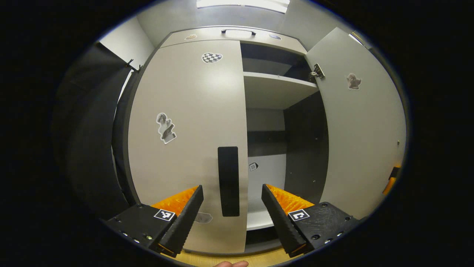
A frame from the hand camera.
Q: Planning a pinch grasp on the black vertical handle: how wide is it? Measure in cm. Return JSON.
A: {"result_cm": 2.8}
Q: Which is the more distant of the shelf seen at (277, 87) and the black vertical handle? Return JSON.
A: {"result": "shelf"}
